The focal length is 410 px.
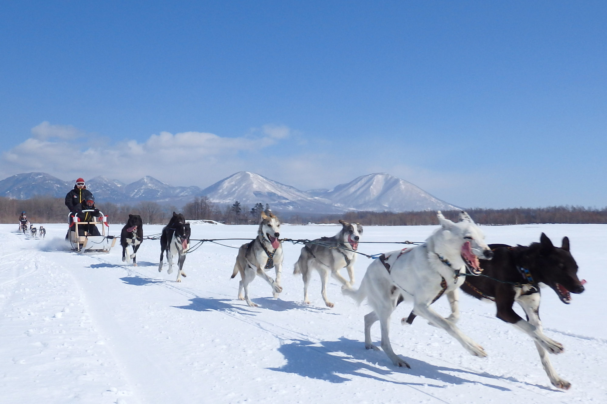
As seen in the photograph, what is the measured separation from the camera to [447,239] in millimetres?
3990

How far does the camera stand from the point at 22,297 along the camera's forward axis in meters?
7.29

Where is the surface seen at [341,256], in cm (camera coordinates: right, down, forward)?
(70, 101, 761)

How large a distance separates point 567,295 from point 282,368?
2.92 meters

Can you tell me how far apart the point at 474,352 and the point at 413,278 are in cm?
88

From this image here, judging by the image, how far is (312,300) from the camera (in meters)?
7.97

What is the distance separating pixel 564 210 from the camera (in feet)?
225

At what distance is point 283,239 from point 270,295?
1.20 meters

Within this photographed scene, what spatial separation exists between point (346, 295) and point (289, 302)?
256cm

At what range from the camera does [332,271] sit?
7.70 metres

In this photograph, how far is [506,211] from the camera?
67.3 meters

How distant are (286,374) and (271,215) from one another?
4493 millimetres

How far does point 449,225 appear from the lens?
4051 mm

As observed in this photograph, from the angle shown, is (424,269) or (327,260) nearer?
(424,269)

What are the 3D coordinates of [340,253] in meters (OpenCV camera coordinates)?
(0.69, 0.96, 7.61)

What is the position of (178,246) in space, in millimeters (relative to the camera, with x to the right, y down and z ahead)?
(-3251, 1161, 10680)

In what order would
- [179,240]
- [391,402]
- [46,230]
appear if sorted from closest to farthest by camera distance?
[391,402]
[179,240]
[46,230]

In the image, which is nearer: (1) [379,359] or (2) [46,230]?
(1) [379,359]

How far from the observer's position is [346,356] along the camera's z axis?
4.70 meters

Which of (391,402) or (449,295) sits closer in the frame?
(391,402)

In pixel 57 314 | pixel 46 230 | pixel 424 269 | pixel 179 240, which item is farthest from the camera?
pixel 46 230

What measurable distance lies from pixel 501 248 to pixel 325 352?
2.37 m

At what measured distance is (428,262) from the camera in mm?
4129
